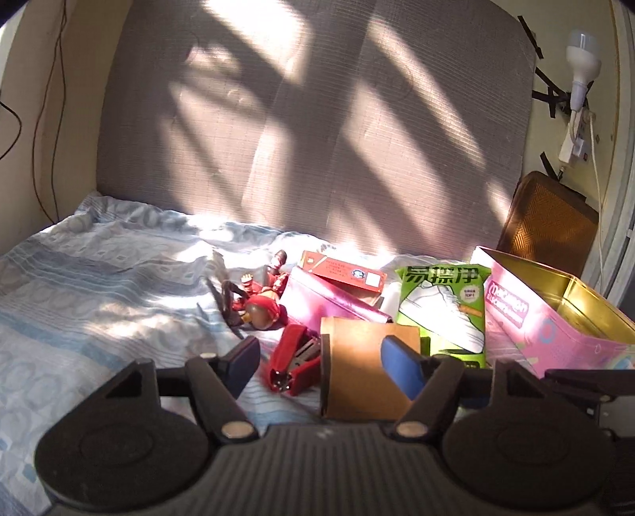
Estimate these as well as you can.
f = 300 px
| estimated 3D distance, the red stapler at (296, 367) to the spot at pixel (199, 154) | 14.7 in |
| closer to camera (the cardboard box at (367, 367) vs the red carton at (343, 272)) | the cardboard box |
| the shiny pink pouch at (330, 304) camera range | 9.4 in |
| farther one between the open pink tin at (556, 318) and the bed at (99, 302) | the open pink tin |
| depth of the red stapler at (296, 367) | 7.6 in |
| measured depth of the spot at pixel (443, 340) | 8.4 in |
